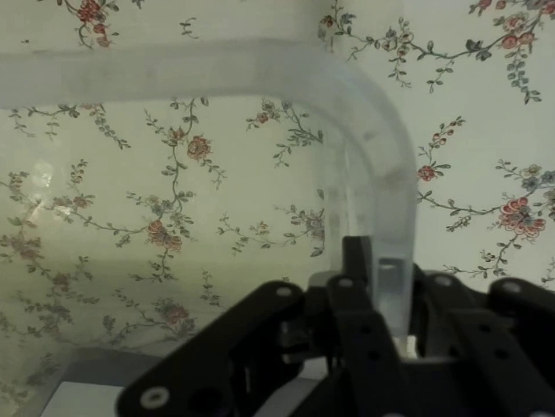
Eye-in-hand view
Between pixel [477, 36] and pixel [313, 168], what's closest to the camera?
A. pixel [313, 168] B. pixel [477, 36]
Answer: B
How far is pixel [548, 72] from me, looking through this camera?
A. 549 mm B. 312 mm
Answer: B
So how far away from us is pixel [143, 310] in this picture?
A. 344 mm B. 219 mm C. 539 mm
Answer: C
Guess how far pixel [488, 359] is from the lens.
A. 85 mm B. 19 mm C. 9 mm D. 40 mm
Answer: A
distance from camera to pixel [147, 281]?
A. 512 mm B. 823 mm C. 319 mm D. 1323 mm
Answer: A
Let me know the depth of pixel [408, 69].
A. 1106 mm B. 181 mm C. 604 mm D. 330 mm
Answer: D
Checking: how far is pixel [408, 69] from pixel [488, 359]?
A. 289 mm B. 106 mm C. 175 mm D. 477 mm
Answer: A
